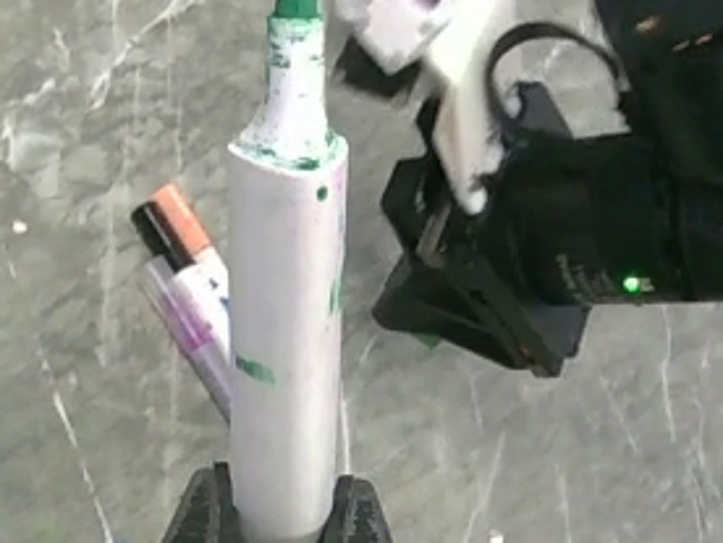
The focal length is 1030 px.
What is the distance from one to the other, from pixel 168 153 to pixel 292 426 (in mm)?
337

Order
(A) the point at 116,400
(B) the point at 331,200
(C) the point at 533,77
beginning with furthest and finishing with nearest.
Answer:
(C) the point at 533,77
(A) the point at 116,400
(B) the point at 331,200

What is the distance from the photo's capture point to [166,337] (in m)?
0.400

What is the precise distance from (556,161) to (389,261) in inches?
6.14

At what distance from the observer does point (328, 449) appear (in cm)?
11.7

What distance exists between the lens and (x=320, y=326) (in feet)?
0.355

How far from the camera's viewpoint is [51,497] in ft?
1.147

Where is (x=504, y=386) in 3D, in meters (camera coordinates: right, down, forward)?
(0.069, 0.056, 0.495)

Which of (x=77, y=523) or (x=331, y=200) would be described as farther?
(x=77, y=523)

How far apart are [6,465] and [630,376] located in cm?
33.8

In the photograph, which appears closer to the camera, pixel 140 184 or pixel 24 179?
pixel 24 179

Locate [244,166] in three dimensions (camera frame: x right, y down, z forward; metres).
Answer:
(-0.011, -0.010, 0.101)

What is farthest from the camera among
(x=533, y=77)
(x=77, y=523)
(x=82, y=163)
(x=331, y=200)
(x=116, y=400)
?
(x=533, y=77)

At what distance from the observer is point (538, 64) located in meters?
0.611

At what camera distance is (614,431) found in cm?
52.9

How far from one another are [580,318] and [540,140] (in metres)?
0.071

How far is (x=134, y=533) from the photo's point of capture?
36.1 centimetres

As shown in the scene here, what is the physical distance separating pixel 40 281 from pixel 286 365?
292 mm

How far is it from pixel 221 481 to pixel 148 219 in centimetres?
28.9

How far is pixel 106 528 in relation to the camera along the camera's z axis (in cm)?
35.6

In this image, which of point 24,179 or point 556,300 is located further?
point 24,179

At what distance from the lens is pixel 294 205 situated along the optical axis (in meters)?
0.101

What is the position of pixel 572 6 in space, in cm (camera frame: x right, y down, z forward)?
(13.0, -16.2, 65.6)
